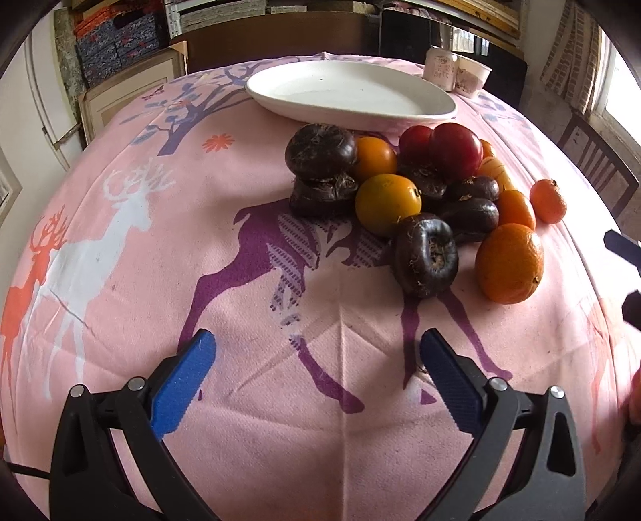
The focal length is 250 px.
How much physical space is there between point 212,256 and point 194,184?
0.08 meters

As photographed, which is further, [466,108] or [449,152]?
[466,108]

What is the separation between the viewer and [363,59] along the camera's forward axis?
16.74 inches

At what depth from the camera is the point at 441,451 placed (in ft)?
0.26

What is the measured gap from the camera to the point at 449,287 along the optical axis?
0.422ft

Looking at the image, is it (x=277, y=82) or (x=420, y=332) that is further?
(x=277, y=82)

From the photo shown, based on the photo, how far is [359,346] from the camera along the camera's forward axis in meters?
0.11

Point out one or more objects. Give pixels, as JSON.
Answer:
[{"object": "chair", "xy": [597, 168]}]

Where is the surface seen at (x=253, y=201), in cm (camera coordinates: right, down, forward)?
(-4.4, -4.3, 16.3)

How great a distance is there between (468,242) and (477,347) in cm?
6.4

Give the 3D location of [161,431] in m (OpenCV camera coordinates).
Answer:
(-0.049, 0.053, 0.052)

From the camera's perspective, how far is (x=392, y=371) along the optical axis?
105 millimetres

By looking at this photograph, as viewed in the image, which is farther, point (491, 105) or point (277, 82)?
point (491, 105)

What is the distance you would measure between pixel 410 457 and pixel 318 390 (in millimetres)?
55

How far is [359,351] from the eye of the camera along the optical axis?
0.11 m

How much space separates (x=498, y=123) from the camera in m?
0.28

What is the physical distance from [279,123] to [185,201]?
5.10 inches

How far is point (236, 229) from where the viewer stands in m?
0.15
